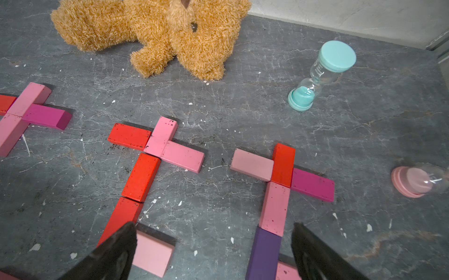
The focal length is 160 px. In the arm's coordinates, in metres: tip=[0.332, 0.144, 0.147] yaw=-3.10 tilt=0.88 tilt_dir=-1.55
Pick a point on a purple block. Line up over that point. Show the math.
Purple block: at (265, 254)
Spot straight below the gripper: (213, 221)
Offset right in the image ≈ 0.065 m
Offset up in the image ≈ -0.034 m
Image right, in the arm's axes = (cos(yaw), sin(yaw)) = (cos(-3.10), sin(-3.10)) = (-0.999, -0.042)
Image up, in the arm's axes = (-sin(yaw), cos(yaw)) = (0.042, -0.999)
Move = offset right × image right + offset up × image up = 0.065 × (-0.999, -0.042) + (-0.034) × (0.042, -0.999) = (-0.066, 0.031) m
Target = tip + move = (0.332, 0.144) + (-0.066, 0.031) = (0.266, 0.175) m
Distance to move = √((-0.066)² + 0.031²) = 0.073 m
Lined up before moving (within 0.02 m)? 0.073 ≥ 0.02, so no
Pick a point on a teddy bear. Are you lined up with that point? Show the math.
Teddy bear: at (150, 31)
Spot straight below the gripper: (213, 221)
Offset right in the image ≈ -0.117 m
Offset up in the image ≈ 0.280 m
Image right, in the arm's axes = (cos(yaw), sin(yaw)) = (cos(-3.10), sin(-3.10)) = (-0.999, -0.042)
Image up, in the arm's axes = (-sin(yaw), cos(yaw)) = (0.042, -0.999)
Move = offset right × image right + offset up × image up = -0.117 × (-0.999, -0.042) + 0.280 × (0.042, -0.999) = (0.129, -0.275) m
Target = tip + move = (0.332, 0.144) + (0.129, -0.275) = (0.461, -0.131) m
Distance to move = √(0.129² + (-0.275)²) = 0.304 m
Lined up (within 0.02 m)? 0.304 ≥ 0.02, so no
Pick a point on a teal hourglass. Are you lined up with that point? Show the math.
Teal hourglass: at (320, 75)
Spot straight below the gripper: (213, 221)
Offset right in the image ≈ 0.145 m
Offset up in the image ≈ 0.177 m
Image right, in the arm's axes = (cos(yaw), sin(yaw)) = (cos(-3.10), sin(-3.10)) = (-0.999, -0.042)
Image up, in the arm's axes = (-sin(yaw), cos(yaw)) = (0.042, -0.999)
Move = offset right × image right + offset up × image up = 0.145 × (-0.999, -0.042) + 0.177 × (0.042, -0.999) = (-0.137, -0.183) m
Target = tip + move = (0.332, 0.144) + (-0.137, -0.183) = (0.195, -0.039) m
Distance to move = √((-0.137)² + (-0.183)²) = 0.229 m
Lined up (within 0.02 m)? 0.229 ≥ 0.02, so no
